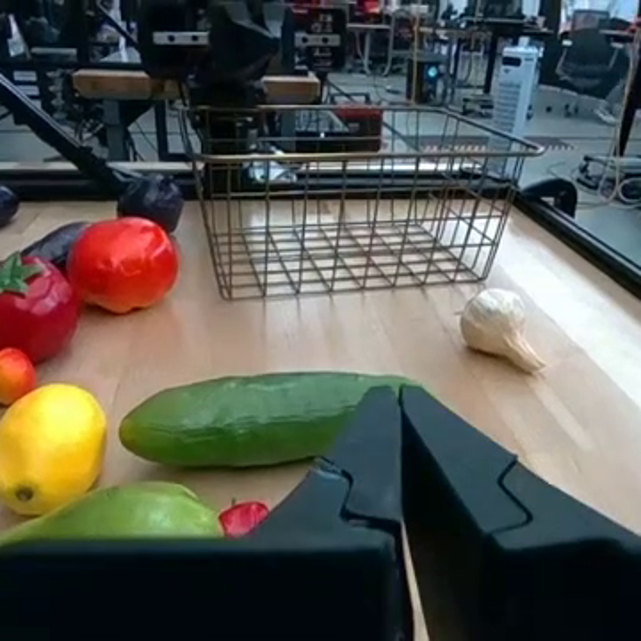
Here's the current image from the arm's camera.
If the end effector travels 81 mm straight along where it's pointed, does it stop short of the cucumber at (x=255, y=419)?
Yes

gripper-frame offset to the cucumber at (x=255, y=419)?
The gripper should go 0.050 m left, 0.093 m down and 0.161 m forward.

